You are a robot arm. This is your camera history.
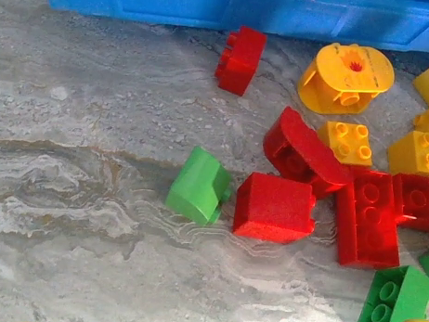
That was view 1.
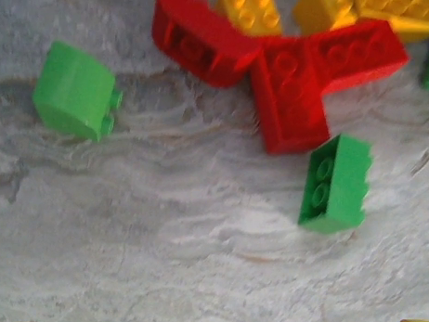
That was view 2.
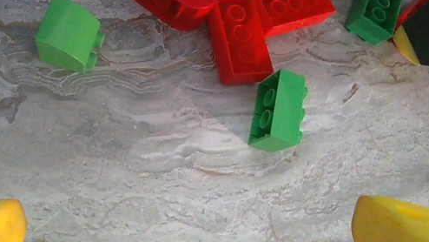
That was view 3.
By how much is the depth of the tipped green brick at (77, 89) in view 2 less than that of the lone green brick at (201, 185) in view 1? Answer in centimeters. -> 4.1 cm
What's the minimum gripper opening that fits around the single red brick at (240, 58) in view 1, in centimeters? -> 2.6 cm
